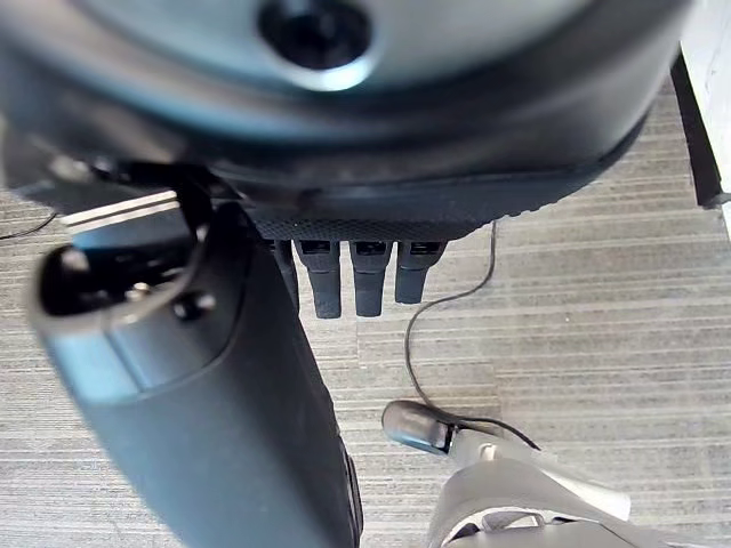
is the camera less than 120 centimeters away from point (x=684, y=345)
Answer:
yes
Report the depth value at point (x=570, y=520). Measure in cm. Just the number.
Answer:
23.8
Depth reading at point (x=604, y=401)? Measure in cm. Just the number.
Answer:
57.0
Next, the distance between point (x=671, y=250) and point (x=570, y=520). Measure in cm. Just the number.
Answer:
55.4
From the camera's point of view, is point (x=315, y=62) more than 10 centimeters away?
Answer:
no
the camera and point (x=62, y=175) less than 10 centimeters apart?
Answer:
yes
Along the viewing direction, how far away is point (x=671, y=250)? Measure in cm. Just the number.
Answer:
58.0
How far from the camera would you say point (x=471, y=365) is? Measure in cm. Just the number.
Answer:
60.1
